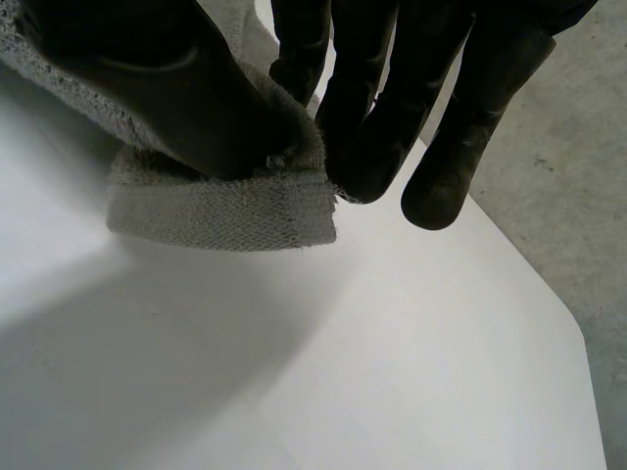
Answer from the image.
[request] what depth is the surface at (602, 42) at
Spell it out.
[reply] Forty-nine centimetres.
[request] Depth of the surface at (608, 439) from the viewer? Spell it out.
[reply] Sixty-three centimetres.
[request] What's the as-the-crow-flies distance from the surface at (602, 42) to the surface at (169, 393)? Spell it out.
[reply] Sixty-two centimetres.
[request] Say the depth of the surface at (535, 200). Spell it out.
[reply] Fifty-eight centimetres.
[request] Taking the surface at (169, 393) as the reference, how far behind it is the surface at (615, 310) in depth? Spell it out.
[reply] Forty-one centimetres.
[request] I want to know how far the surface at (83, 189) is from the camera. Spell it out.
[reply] Eighteen centimetres.
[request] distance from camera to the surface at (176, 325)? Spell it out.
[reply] Seventeen centimetres.
